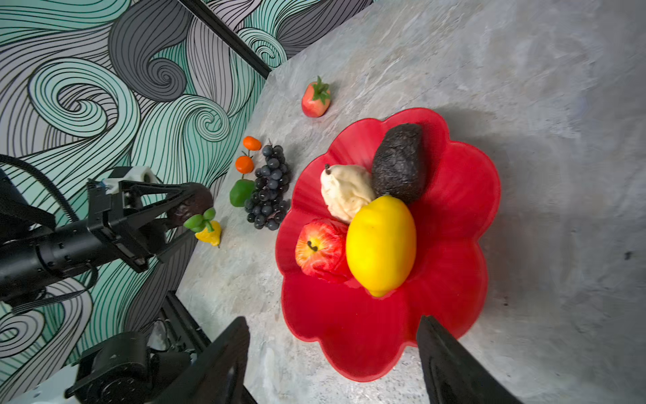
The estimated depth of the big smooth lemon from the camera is 0.202 meters.
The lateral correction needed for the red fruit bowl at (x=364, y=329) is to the right.
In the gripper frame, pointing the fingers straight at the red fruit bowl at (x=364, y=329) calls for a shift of 0.033 meters right and 0.113 meters down.
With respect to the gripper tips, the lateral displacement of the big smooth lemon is 0.046 meters right.
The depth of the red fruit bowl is 0.217 meters.
